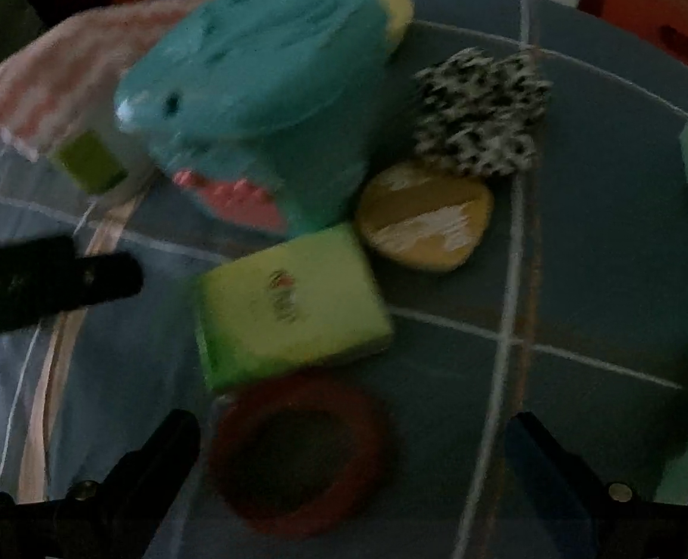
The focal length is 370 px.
what depth is the surface at (253,331) at -> Looks like 11.3 centimeters.
please estimate depth for the surface at (87,119) -> Approximately 12.8 centimeters.
How far apart, point to point, are the surface at (532,101) and the surface at (384,101)? -> 7.7 centimeters
Between the surface at (384,101) and the surface at (396,306), which is further from where the shot was taken? -> The farther one is the surface at (384,101).
How far is the surface at (87,119) located from the surface at (352,270)? -> It's about 14.3 centimeters.
The surface at (532,101) — depth? -> 13.8 centimeters or so.
Is the surface at (477,419) less than 22 centimeters out from the lens? -> yep
What's the range from the camera to the surface at (352,270)? -> It's about 11.9 centimeters away.
